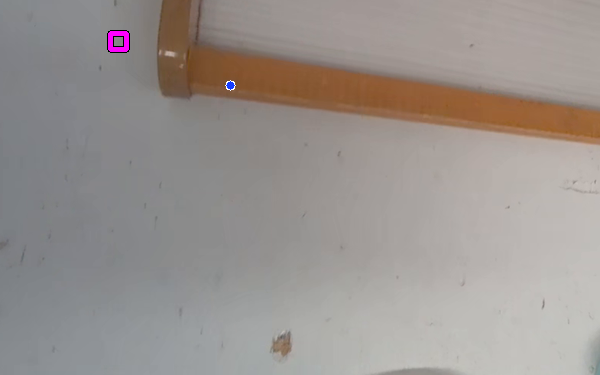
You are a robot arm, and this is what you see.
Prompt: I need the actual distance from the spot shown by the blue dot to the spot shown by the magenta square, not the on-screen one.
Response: roughly 6.3 cm

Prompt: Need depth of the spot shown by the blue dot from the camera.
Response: 27.7 cm, roughly.

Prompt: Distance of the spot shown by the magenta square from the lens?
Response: Roughly 30.2 cm from the viewpoint.

